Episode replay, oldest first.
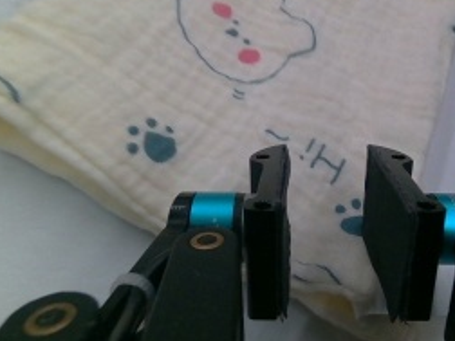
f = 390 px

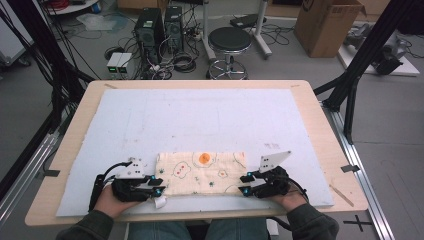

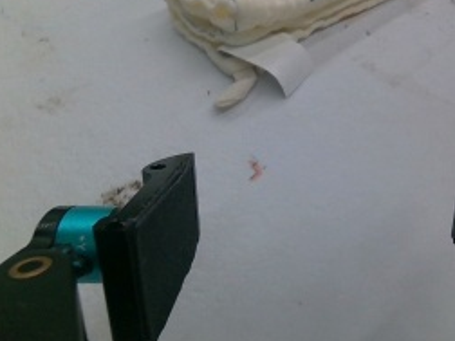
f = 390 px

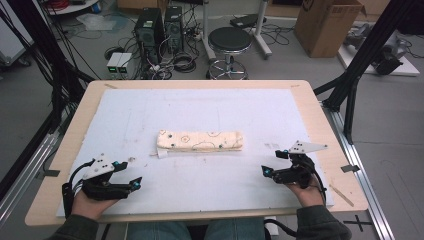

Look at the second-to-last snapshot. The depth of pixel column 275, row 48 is 20 cm.
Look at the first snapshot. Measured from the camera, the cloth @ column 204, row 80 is 14 cm away.
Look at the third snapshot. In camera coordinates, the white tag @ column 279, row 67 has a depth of 20 cm.
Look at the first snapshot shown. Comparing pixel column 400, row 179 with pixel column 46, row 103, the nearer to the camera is pixel column 400, row 179.
